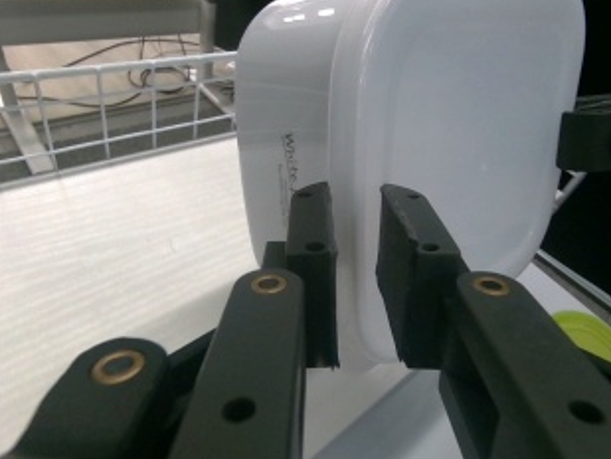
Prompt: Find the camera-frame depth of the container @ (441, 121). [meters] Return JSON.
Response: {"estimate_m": 0.15}

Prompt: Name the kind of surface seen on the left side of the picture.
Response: A pale, whitish flat surface

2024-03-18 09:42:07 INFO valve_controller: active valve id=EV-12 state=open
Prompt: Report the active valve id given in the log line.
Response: The active valve id is EV-12.

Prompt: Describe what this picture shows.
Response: A black two-fingered gripper is positioned around the edge of a white rounded plastic container above a pale surface, with a white wire rack behind and a bit of a yellow-green object at the right.

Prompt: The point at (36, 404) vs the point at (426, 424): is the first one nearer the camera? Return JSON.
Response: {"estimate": true}

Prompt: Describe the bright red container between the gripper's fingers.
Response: The container between the gripper's fingers is white, not red, with rounded corners and some dark printed text on its side.

